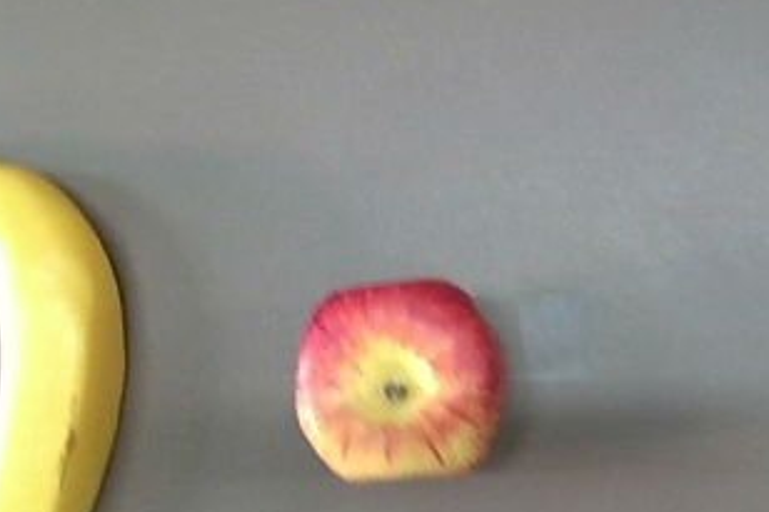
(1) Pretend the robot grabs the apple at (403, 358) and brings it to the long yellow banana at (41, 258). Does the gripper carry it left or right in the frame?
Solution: Left.
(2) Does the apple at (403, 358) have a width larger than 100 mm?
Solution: No.
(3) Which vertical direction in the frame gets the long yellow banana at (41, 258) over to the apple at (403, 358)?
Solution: Down.
